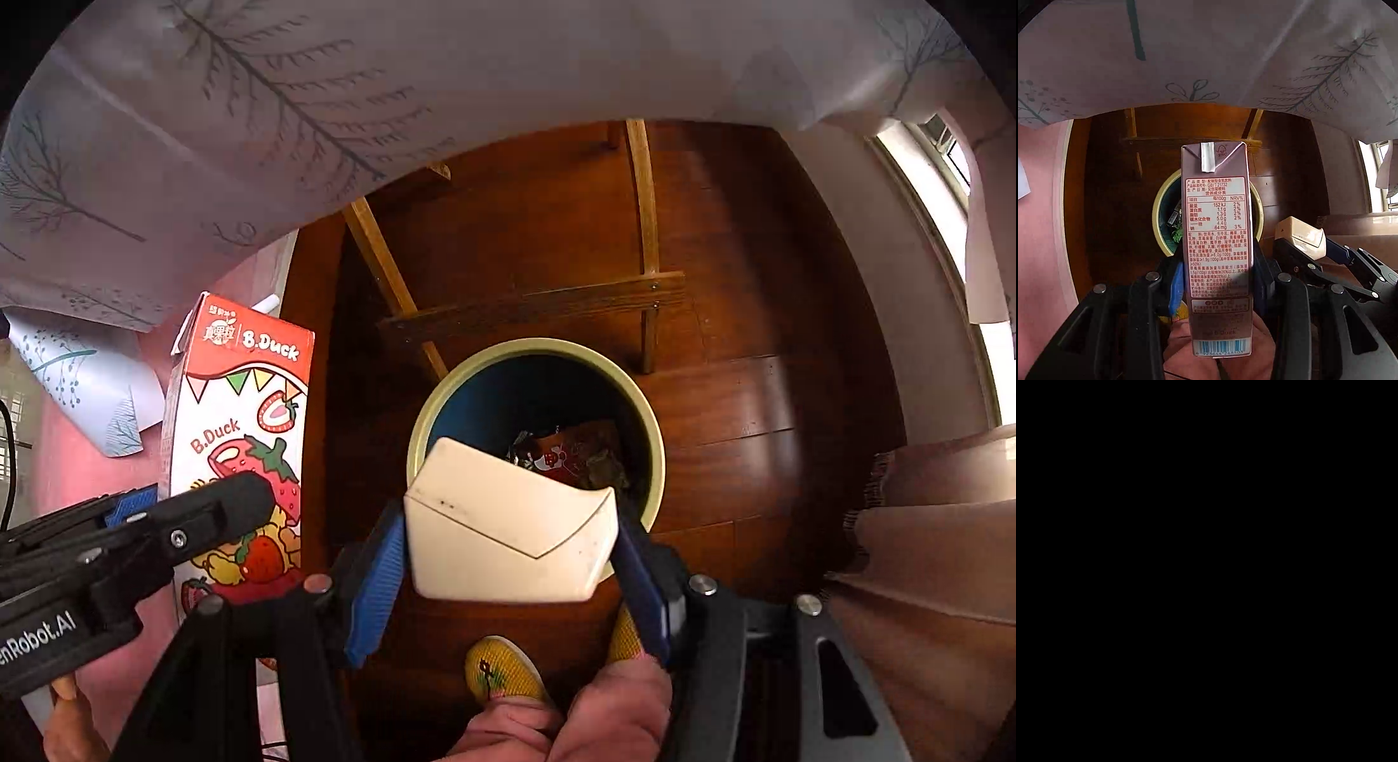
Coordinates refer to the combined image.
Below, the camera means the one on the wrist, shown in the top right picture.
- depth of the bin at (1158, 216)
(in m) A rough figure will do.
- Estimated at 0.35 m.
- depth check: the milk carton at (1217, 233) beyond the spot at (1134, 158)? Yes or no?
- No.
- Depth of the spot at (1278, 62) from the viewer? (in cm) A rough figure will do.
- Around 8 cm.
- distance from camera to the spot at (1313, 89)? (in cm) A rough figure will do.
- Estimated at 9 cm.
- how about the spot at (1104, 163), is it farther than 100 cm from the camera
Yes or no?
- No.
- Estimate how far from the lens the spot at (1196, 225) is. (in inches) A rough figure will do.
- Around 4 in.
